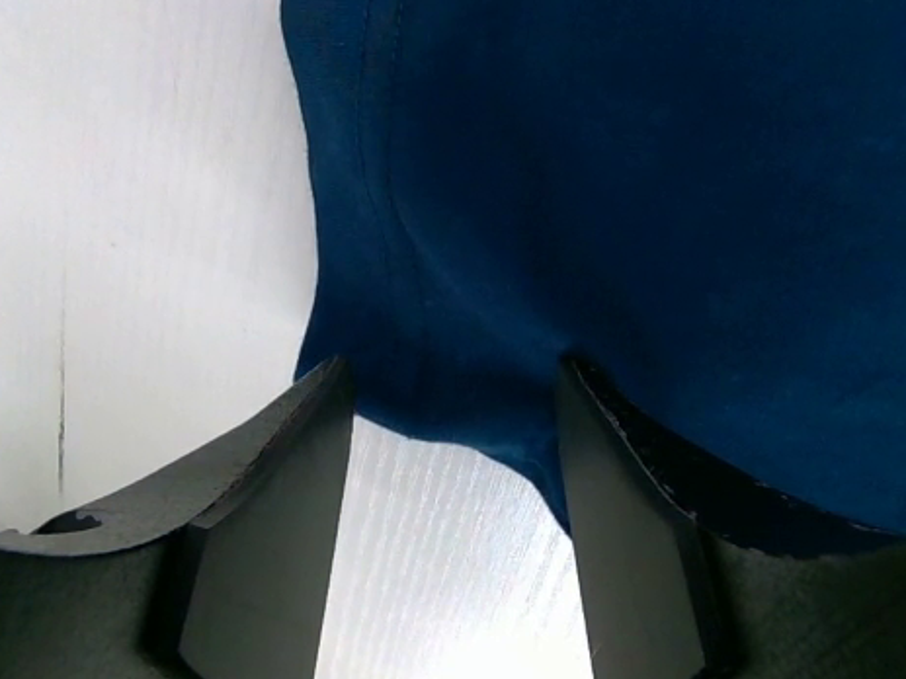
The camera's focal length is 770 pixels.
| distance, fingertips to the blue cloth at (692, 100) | 6.9 cm |
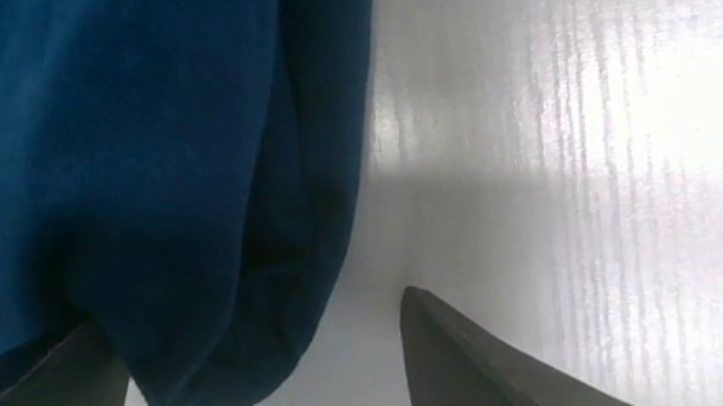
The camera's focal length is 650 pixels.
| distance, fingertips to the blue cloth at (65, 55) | 6.8 cm |
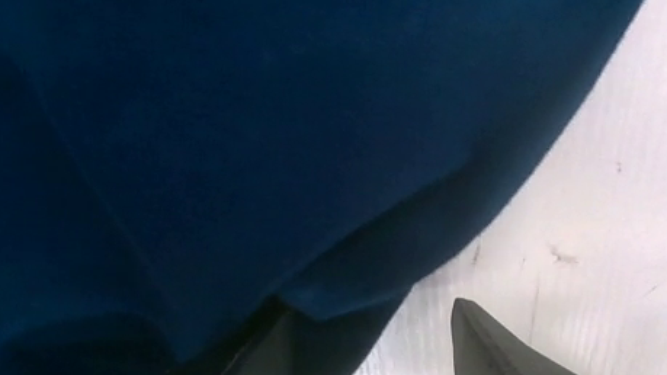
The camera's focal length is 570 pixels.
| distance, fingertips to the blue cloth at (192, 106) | 6.6 cm |
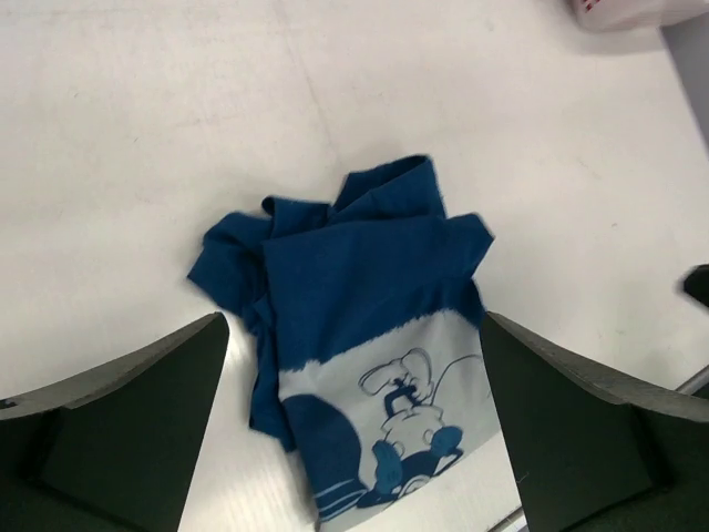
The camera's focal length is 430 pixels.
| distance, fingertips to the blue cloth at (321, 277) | 11.9 cm |
